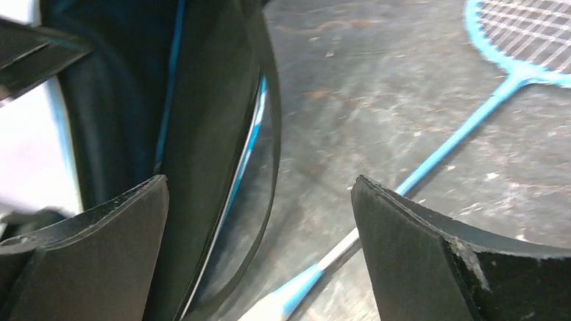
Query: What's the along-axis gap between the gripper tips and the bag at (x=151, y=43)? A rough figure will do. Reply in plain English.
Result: 9 inches or so.
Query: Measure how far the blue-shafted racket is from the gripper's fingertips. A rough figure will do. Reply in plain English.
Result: Around 10 inches to the blue-shafted racket.
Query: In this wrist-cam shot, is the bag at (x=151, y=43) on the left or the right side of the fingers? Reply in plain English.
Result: I'd say left.
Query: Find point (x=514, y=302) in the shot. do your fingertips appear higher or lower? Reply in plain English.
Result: The fingertips are higher in the shot.
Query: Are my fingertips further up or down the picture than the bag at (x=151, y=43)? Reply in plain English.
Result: The fingertips are further down in the picture.
